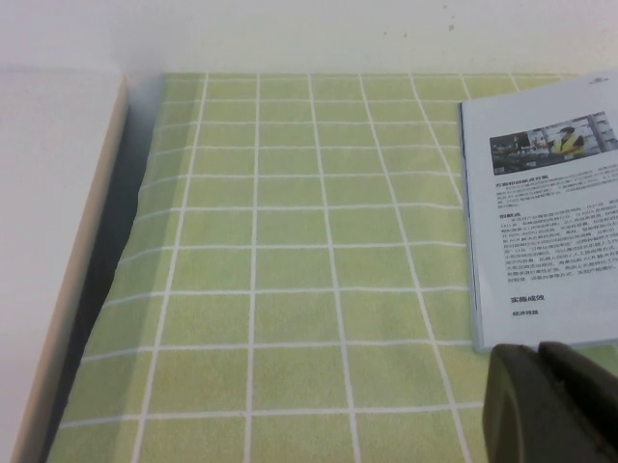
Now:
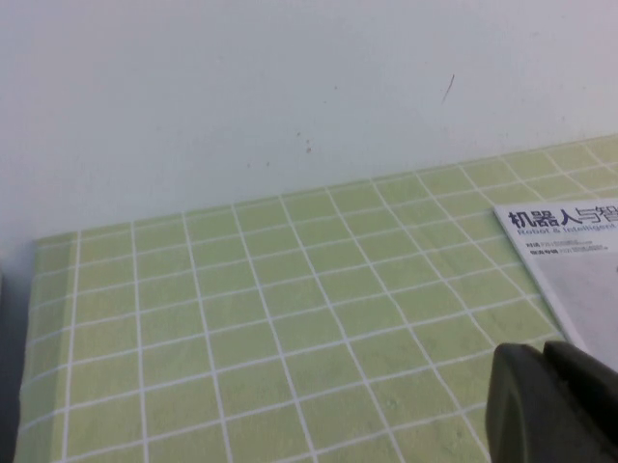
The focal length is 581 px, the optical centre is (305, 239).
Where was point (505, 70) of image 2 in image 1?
out of view
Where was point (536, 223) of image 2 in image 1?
out of view
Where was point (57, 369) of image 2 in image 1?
[176, 179]
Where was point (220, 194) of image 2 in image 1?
[350, 60]
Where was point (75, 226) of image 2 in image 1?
[205, 66]
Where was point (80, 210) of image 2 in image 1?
[212, 50]
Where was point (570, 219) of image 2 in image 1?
out of view
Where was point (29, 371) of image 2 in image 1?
[151, 176]
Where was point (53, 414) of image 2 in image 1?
[170, 212]
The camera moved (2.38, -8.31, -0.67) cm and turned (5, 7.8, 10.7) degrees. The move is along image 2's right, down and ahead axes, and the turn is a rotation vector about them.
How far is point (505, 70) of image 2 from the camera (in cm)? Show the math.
Match in image 1: out of view, so can't triangulate
Estimated depth ≈ 64.0 cm
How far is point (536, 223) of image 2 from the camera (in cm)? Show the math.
Match in image 1: out of view, so can't triangulate
Estimated depth ≈ 60.6 cm
